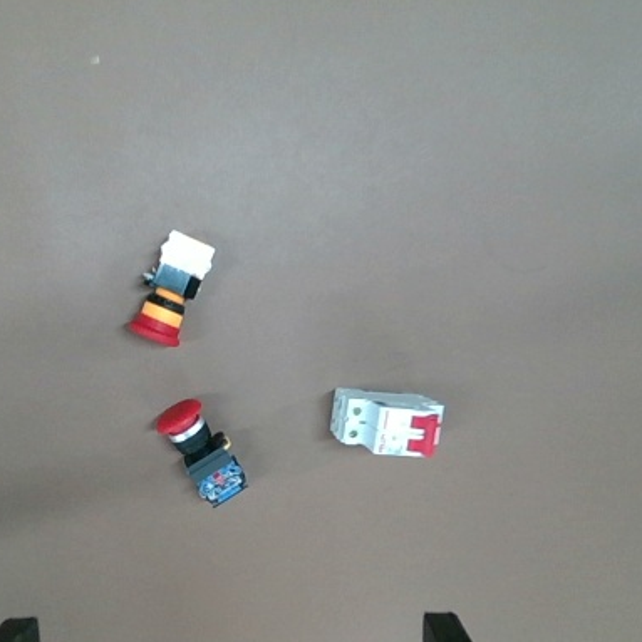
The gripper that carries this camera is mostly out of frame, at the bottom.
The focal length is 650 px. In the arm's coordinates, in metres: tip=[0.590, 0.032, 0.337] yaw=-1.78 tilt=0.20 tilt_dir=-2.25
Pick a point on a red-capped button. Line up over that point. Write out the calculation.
Red-capped button: at (180, 416)
Going straight down, the gripper lands at: (176, 378)
Gap right in the picture ≈ 0.001 m
Gap up in the picture ≈ -0.023 m
Picture right, in the arm's axes = (cos(yaw), sin(yaw)) = (cos(-1.78), sin(-1.78)) = (-0.208, -0.978)
Picture up, in the arm's axes = (-sin(yaw), cos(yaw)) = (0.978, -0.208)
Move = gap right · picture right + gap up · picture up = 0.001 · (-0.208, -0.978) + (-0.023) · (0.978, -0.208) = (-0.023, 0.004) m
New position = tip + move = (0.590, 0.032) + (-0.023, 0.004) = (0.567, 0.036) m
Distance to move = √((-0.023)² + 0.004²) = 0.023 m
Lined up before moving (within 0.02 m)? 0.023 ≥ 0.02, so no
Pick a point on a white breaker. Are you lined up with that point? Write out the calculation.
White breaker: at (396, 424)
Going straight down, the gripper lands at: (176, 378)
Gap right in the picture ≈ 0.153 m
Gap up in the picture ≈ -0.030 m
Picture right, in the arm's axes = (cos(yaw), sin(yaw)) = (cos(-1.78), sin(-1.78)) = (-0.208, -0.978)
Picture up, in the arm's axes = (-sin(yaw), cos(yaw)) = (0.978, -0.208)
Move = gap right · picture right + gap up · picture up = 0.153 · (-0.208, -0.978) + (-0.030) · (0.978, -0.208) = (-0.061, -0.143) m
New position = tip + move = (0.590, 0.032) + (-0.061, -0.143) = (0.529, -0.111) m
Distance to move = √((-0.061)² + (-0.143)²) = 0.155 m
Lined up (within 0.02 m)? 0.155 ≥ 0.02, so no
